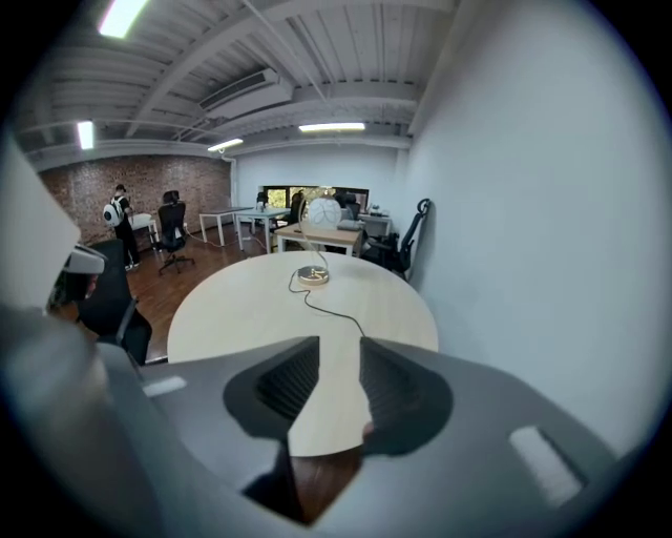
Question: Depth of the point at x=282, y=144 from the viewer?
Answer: 3.31 m

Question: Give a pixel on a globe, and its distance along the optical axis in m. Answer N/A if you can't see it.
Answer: x=322, y=211, 0.54 m

